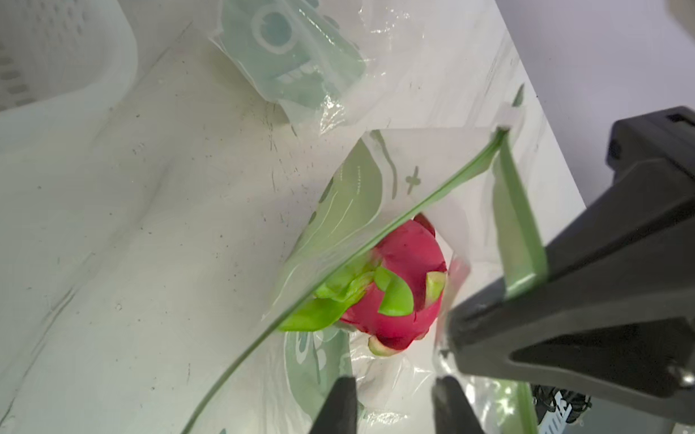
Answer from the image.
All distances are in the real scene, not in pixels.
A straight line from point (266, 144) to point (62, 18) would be 0.162 metres long.
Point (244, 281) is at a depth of 0.345 metres.
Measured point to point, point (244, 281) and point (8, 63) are 0.213 metres apart.
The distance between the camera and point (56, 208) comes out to 0.292 metres.
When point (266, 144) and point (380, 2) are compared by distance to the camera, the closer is point (266, 144).
